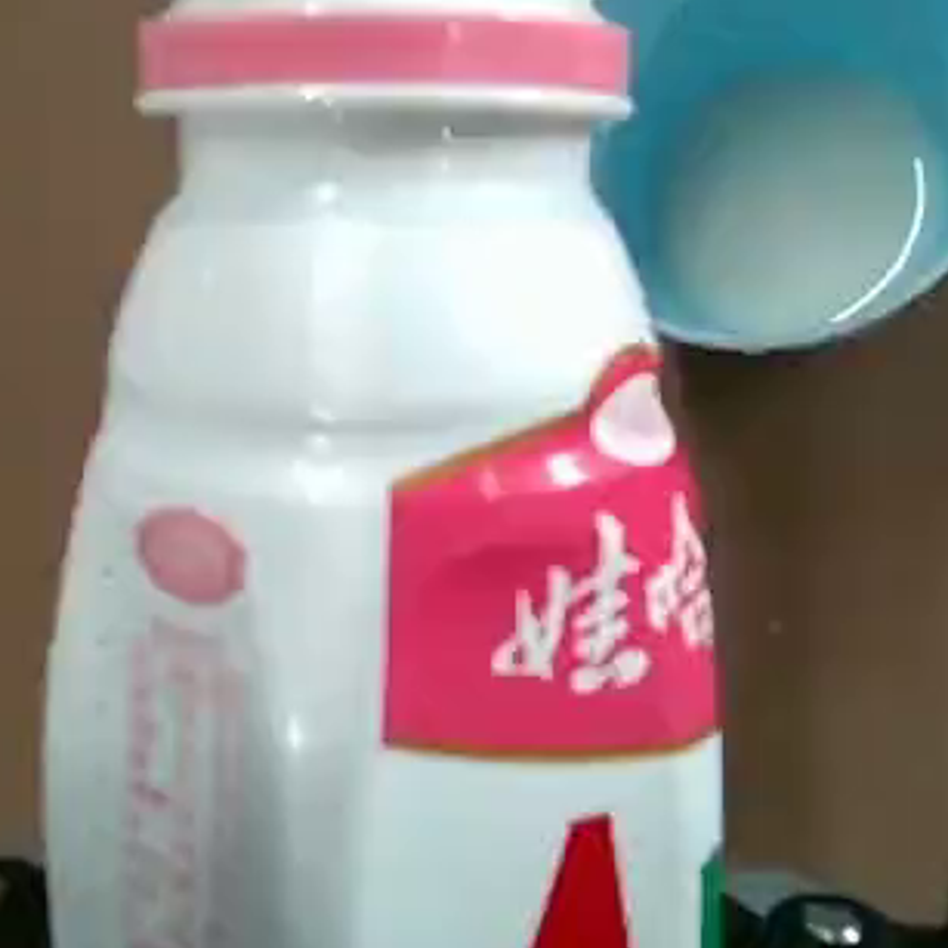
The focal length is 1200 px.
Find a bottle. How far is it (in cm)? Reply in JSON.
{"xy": [384, 751], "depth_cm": 8.4}
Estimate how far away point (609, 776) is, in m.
0.088
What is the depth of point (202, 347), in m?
0.090
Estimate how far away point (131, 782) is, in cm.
9.2
